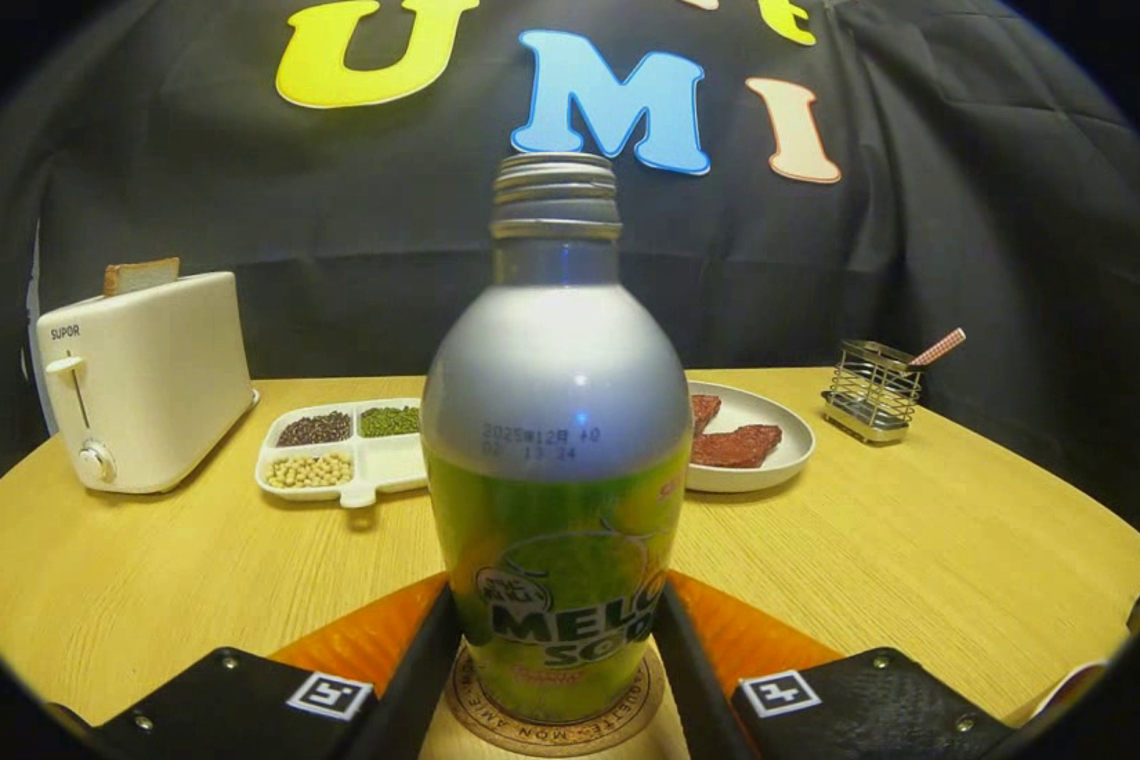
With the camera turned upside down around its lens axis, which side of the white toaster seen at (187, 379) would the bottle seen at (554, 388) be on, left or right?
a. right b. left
b
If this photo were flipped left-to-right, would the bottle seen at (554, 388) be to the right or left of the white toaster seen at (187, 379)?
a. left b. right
a
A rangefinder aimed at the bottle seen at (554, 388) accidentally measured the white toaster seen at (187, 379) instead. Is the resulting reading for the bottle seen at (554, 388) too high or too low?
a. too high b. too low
a
